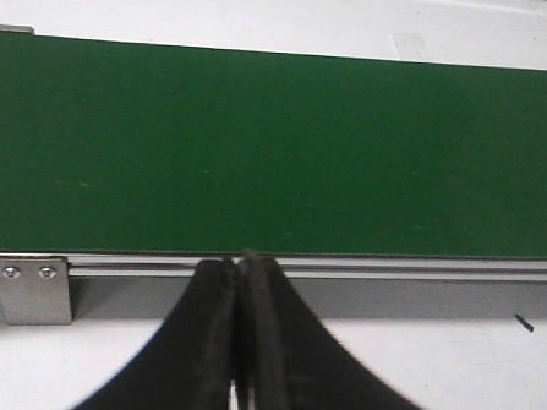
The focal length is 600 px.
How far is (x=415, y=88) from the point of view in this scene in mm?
391

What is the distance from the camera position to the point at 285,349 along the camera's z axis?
0.08 m

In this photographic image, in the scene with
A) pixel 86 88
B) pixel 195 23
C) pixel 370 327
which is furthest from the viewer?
pixel 195 23

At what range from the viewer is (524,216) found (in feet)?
1.13

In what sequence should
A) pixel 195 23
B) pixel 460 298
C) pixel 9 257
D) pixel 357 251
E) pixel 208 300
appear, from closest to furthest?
pixel 208 300, pixel 9 257, pixel 357 251, pixel 460 298, pixel 195 23

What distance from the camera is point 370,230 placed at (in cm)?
31.7

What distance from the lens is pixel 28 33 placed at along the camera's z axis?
1.145 ft

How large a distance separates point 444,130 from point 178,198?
17.4 cm

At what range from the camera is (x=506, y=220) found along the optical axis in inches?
13.39

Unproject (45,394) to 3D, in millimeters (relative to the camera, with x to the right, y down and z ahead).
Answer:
(-114, 95, 304)

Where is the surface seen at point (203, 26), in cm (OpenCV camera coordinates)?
(-5.8, -14.9, 49.0)

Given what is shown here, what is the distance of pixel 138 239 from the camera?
11.25 inches

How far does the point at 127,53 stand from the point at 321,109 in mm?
123

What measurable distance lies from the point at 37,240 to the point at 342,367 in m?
0.23

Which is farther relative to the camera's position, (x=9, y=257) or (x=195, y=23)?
(x=195, y=23)

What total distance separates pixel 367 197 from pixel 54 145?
0.556 feet

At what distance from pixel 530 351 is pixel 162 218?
0.777 feet

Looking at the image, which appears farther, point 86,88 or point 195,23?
point 195,23

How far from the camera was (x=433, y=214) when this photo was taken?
0.33 m

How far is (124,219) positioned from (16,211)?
0.05 m

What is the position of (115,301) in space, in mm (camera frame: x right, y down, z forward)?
(-89, 55, 340)

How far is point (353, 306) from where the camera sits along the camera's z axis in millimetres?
371
